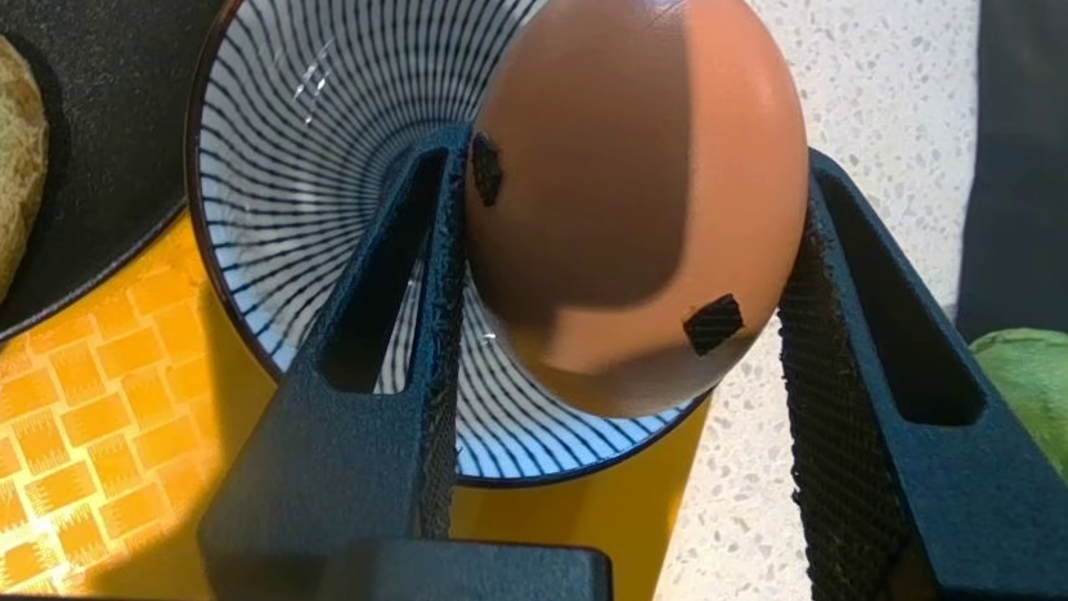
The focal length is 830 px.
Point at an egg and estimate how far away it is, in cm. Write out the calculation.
Location: (638, 147)
Edge pixels: (466, 189), (807, 189)
Apparent span = 807 − 466 = 341 px
True span ≈ 4.0 cm
Depth = focal length × true span ÷ apparent span = 830 × 4.0 ÷ 341 = 9.7 cm
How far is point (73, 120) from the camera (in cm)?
16.9
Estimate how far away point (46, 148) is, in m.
0.158
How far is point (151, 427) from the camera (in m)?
0.181
